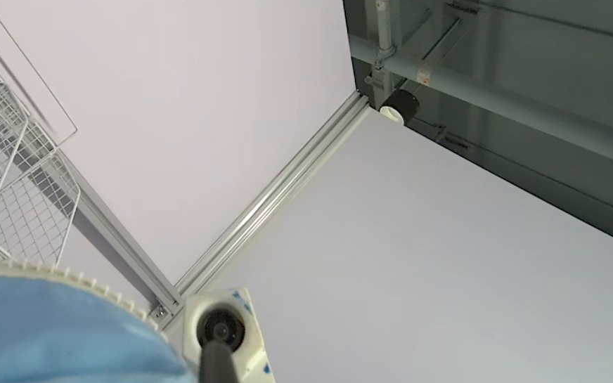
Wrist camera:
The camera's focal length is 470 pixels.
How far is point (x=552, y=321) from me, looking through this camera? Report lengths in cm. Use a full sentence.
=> In camera coordinates, point (x=552, y=321) has a depth of 85.1 centimeters.
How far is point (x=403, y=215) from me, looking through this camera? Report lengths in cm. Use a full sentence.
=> In camera coordinates, point (x=403, y=215) has a depth of 94.8 centimeters.
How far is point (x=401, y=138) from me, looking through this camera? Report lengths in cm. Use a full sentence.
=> In camera coordinates, point (x=401, y=138) has a depth of 103.0 centimeters.
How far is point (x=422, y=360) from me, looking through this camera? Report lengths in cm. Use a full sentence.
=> In camera coordinates, point (x=422, y=360) has a depth of 83.1 centimeters.
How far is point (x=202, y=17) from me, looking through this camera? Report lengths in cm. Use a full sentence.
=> In camera coordinates, point (x=202, y=17) has a depth of 60.4 centimeters.
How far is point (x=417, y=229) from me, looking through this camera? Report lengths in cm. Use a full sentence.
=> In camera coordinates, point (x=417, y=229) has a depth of 93.4 centimeters.
